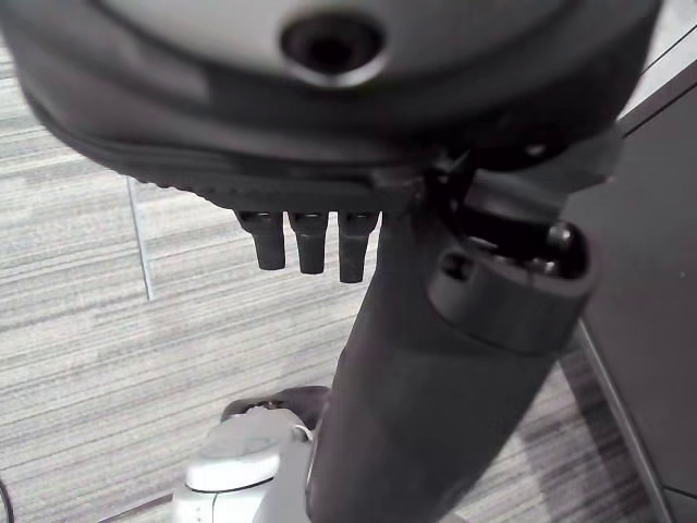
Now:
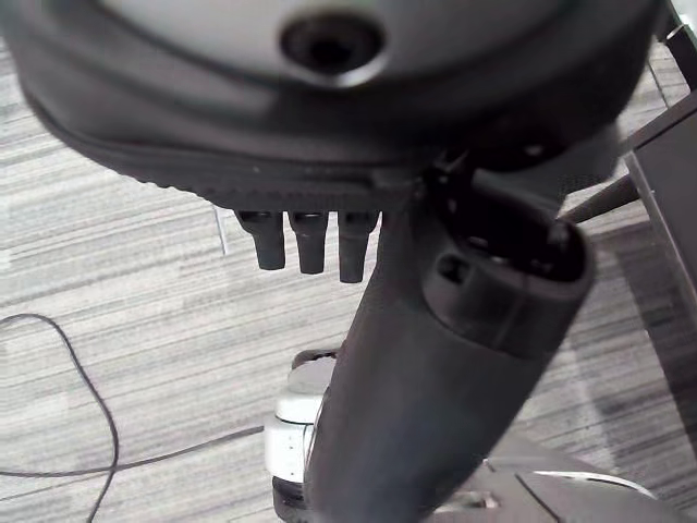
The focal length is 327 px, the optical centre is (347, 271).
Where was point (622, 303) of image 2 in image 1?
out of view
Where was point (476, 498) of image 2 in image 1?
out of view
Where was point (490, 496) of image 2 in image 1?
out of view
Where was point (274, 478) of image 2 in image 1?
out of view
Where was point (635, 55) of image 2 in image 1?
on the gripper
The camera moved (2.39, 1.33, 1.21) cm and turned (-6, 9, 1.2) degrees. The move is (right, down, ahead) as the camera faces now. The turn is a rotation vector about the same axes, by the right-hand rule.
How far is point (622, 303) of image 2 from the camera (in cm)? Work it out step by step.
Same point in image 1: out of view, so can't triangulate
Depth ≈ 62.4 cm
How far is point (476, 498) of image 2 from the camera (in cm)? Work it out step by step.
Same point in image 1: out of view, so can't triangulate
Depth ≈ 56.2 cm
